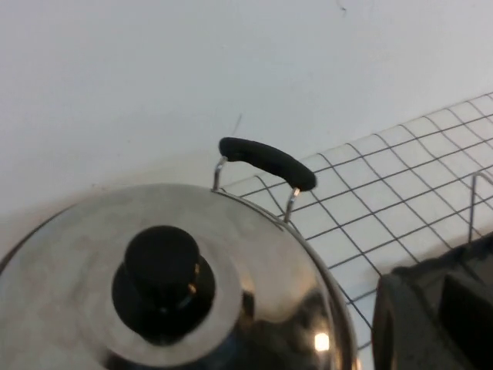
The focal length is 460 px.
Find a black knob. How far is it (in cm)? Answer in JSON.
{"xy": [162, 256], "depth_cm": 25.8}
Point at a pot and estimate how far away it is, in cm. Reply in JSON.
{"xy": [155, 277], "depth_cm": 24.7}
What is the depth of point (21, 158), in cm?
39.9
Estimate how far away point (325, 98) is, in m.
0.544
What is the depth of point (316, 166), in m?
0.635
